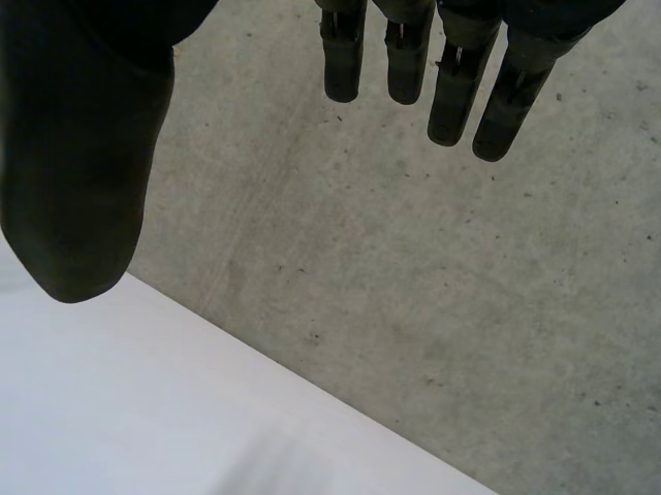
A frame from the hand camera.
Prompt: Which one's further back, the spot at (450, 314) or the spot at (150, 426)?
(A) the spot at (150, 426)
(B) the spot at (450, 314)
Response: (B)

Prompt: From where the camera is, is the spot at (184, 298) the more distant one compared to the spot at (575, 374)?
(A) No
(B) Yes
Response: (B)

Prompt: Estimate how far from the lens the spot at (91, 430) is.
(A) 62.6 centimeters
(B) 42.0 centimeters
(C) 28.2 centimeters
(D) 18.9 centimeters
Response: (B)

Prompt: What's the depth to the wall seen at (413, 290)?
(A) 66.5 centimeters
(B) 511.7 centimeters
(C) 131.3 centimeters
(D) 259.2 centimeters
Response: (A)

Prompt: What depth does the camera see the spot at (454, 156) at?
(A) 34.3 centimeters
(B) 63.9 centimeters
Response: (B)

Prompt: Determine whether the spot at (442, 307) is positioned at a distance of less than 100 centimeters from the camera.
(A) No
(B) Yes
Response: (B)

